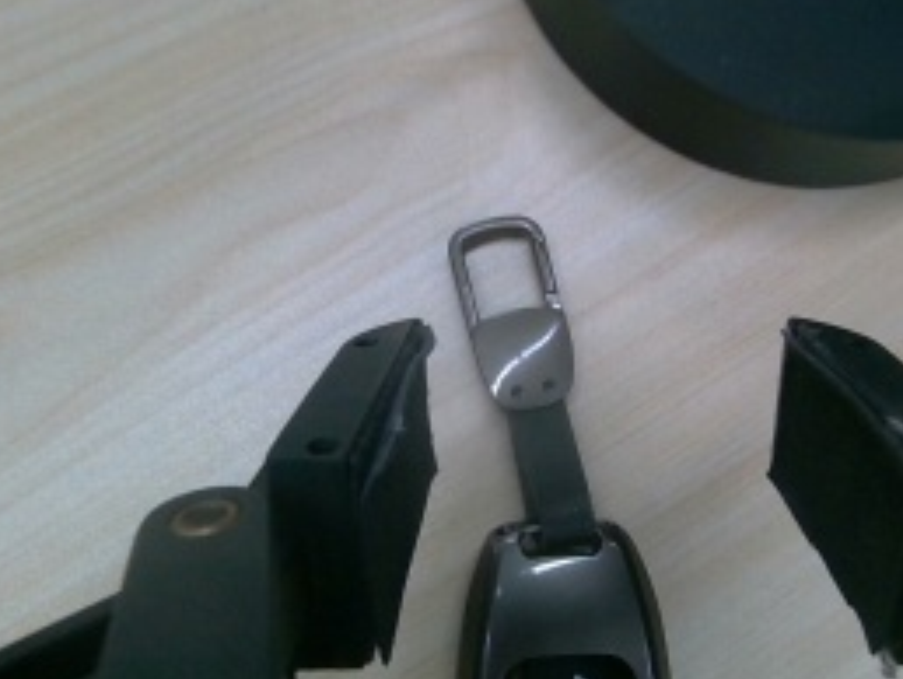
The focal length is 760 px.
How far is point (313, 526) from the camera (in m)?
0.073
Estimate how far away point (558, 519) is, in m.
0.146
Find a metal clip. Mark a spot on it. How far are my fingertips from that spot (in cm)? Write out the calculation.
Where the fingertips would meet: at (597, 379), depth ~ 11.4 cm
Metal clip: at (519, 337), depth ~ 16.0 cm
Ahead = object depth - fingertip depth = 16.0 - 11.4 = 4.6 cm
Right of the fingertips ~ -1.2 cm
Down from the fingertips ~ -0.6 cm
Total distance = sqrt(ahead**2 + right**2 + down**2) = sqrt(4.6**2 + (-1.2)**2 + (-0.6)**2) = 4.8 cm
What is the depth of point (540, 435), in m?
0.155
